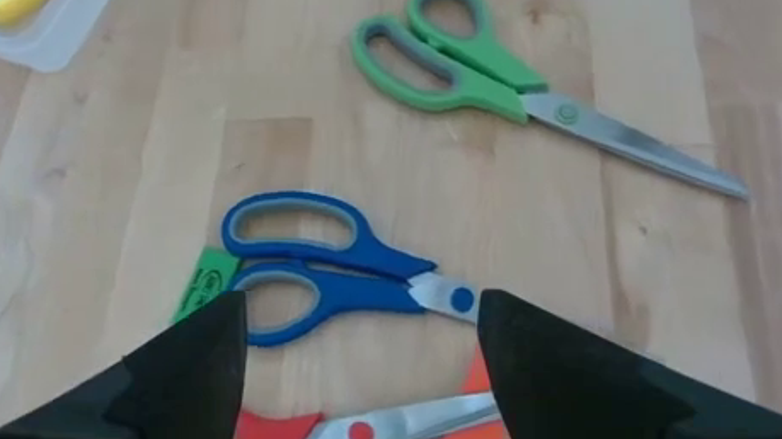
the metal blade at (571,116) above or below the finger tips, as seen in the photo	above
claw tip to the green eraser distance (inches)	6.5
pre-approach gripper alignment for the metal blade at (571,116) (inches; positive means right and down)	[4.3, -0.5]
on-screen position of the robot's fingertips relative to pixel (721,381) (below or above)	above
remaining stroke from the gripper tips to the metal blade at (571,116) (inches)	6.4
